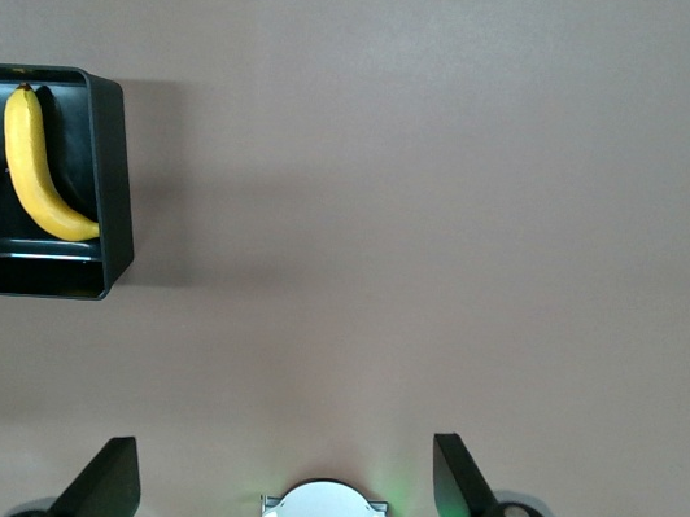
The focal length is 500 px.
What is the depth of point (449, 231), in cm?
61.6
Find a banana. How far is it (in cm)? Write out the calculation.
Pixel: (26, 157)
Edge pixels: (6, 104), (71, 240)
Span in pixels = √((71 − 6)² + (240 − 104)²) = 151 px
Physical span ≈ 16.4 cm
Depth = focal length × physical span / span in pixels = 500 × 16.4 / 151 = 54.3 cm
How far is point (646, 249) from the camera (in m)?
0.612
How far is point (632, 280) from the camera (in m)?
0.625
